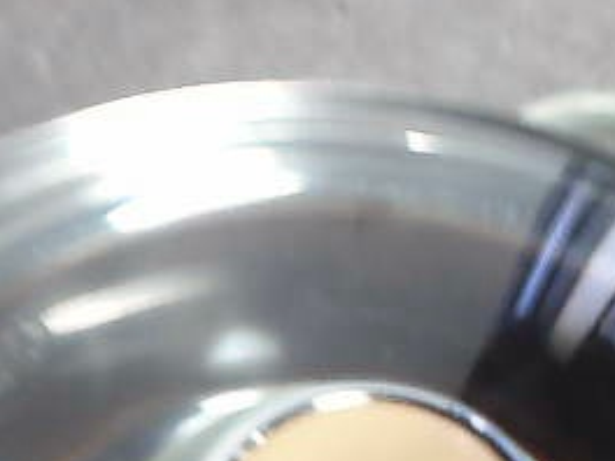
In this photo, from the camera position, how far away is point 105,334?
0.219m

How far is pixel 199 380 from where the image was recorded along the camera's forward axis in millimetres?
227

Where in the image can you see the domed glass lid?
[283, 247]

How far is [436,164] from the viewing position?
230mm

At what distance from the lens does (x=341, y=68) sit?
0.423 meters

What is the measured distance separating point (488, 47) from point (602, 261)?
22.3 cm

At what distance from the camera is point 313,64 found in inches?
16.68

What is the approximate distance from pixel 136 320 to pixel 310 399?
0.095 m

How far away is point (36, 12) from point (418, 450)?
0.342m

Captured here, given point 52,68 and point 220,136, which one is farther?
point 52,68

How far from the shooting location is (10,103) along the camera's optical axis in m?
0.402

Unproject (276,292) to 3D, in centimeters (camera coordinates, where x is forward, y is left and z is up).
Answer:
(23.0, 0.7, -1.3)

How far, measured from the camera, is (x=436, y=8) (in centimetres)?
44.5

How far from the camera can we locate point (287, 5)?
44.0 centimetres

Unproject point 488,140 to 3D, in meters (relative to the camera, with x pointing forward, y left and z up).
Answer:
(0.231, -0.039, 0.020)

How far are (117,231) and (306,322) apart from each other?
0.046m
